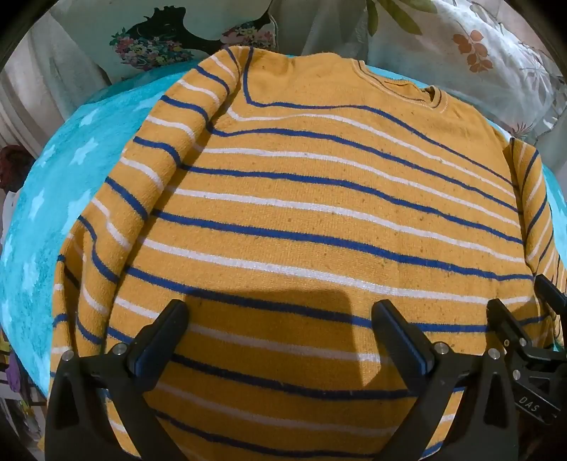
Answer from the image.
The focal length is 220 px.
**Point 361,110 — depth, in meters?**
about 0.158 m

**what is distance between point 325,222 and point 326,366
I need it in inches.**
about 3.2 in

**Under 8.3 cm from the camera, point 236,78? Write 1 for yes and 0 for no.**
0

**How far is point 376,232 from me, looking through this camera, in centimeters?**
about 12.7 cm

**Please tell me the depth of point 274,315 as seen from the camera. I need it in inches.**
about 4.3 in

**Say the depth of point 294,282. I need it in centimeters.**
about 11.6 cm

